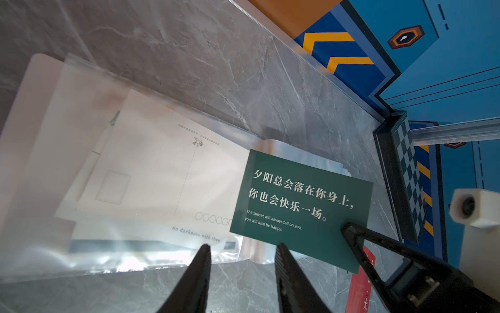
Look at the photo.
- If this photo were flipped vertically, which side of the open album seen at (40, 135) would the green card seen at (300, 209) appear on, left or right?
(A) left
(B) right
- B
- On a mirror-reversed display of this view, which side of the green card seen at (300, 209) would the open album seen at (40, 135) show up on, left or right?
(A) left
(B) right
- B
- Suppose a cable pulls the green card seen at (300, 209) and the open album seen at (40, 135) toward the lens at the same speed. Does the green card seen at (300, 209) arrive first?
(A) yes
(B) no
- B
